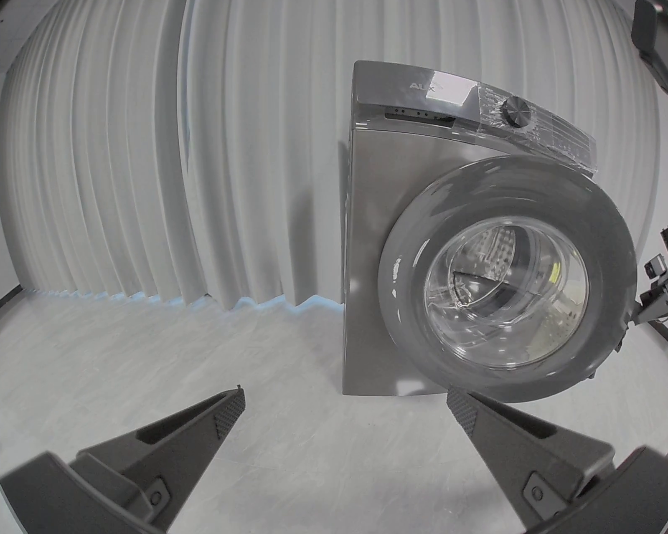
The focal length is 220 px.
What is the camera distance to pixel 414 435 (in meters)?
0.501

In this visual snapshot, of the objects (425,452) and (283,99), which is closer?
(425,452)

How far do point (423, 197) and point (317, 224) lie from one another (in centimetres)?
66.1

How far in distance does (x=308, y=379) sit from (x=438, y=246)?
0.607 m

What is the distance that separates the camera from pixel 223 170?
0.863 meters

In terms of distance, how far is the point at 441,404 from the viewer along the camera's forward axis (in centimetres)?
58.4

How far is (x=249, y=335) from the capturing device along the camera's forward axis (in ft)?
2.953

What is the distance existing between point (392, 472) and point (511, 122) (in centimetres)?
82.3

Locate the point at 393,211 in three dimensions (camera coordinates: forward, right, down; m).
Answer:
(0.381, 0.107, -0.102)

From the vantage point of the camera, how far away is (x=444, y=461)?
412 mm

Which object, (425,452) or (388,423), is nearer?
(425,452)

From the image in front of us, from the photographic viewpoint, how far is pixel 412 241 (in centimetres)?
37.3

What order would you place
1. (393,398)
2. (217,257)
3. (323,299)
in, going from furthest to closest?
1. (323,299)
2. (217,257)
3. (393,398)

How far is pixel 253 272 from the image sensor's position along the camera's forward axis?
1.020 metres

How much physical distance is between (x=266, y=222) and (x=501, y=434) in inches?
40.00

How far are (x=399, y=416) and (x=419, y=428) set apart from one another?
0.238 feet

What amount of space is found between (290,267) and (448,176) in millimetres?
780

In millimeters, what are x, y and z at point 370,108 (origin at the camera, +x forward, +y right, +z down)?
(305, 57, -256)

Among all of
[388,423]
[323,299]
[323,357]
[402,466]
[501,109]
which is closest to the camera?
[501,109]

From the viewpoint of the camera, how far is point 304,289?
42.18 inches

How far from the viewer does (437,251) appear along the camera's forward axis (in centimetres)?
38.2

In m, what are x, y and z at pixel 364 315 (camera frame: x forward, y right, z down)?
(0.479, 0.068, 0.109)

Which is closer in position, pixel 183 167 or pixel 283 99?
pixel 283 99
